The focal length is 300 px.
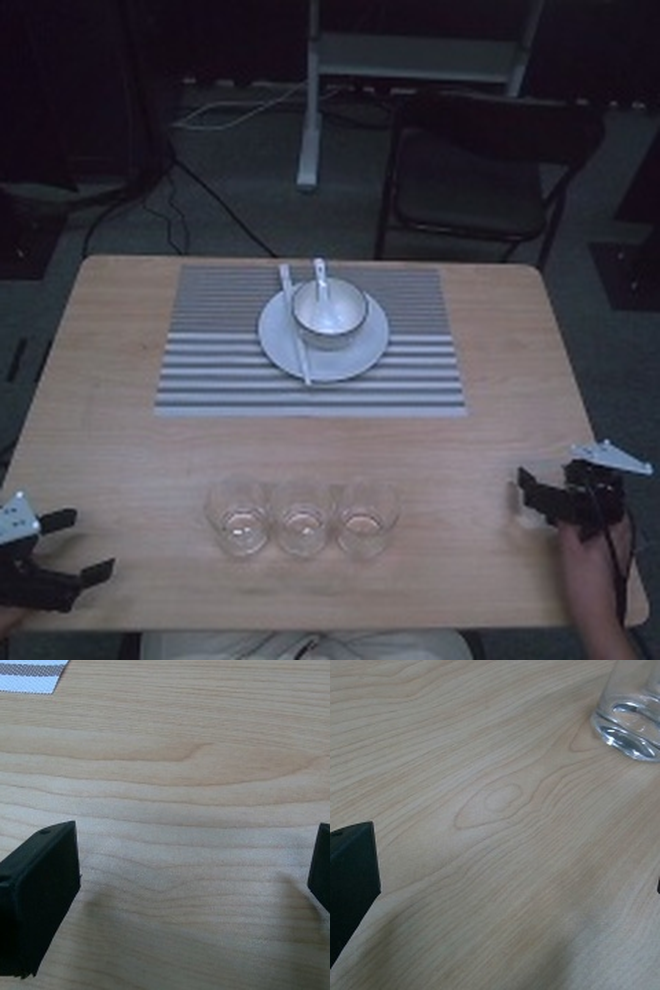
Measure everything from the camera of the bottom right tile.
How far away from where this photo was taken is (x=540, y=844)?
14.3cm

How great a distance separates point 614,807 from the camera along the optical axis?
0.555 ft

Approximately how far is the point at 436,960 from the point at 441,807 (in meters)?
0.068

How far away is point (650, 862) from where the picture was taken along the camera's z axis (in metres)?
0.151

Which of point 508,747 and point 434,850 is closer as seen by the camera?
point 434,850

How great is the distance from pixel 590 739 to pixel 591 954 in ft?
0.471

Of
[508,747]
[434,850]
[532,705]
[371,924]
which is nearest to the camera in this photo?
[371,924]

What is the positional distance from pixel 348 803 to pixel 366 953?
0.066 m

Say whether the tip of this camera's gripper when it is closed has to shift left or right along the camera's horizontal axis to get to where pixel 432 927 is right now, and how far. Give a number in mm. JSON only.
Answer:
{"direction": "left", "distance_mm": 31}

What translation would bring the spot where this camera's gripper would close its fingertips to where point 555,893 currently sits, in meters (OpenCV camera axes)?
(0.018, 0.022, 0.016)

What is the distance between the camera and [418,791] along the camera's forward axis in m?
0.145

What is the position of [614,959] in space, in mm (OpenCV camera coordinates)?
(47, 53, 117)

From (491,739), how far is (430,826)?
76mm

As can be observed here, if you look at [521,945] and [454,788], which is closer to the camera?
[521,945]

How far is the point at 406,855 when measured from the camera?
0.124 meters

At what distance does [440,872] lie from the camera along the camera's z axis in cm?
12.3

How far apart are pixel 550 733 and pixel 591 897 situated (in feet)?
0.374

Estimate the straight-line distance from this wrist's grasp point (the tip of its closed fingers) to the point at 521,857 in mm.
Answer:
24

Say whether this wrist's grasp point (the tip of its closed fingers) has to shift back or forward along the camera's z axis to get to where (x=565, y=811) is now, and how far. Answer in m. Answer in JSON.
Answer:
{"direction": "forward", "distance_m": 0.045}

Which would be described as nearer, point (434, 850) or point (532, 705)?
point (434, 850)

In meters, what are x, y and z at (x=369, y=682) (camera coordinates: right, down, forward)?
(-0.080, -0.091, 0.188)

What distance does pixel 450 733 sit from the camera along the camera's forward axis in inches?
6.93

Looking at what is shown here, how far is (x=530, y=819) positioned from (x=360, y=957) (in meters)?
0.094

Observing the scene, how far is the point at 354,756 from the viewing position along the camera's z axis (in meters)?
0.149

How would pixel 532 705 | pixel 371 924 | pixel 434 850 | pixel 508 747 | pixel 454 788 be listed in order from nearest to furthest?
1. pixel 371 924
2. pixel 434 850
3. pixel 454 788
4. pixel 508 747
5. pixel 532 705

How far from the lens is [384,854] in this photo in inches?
4.81

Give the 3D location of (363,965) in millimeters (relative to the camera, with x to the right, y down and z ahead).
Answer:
(-43, 47, 97)
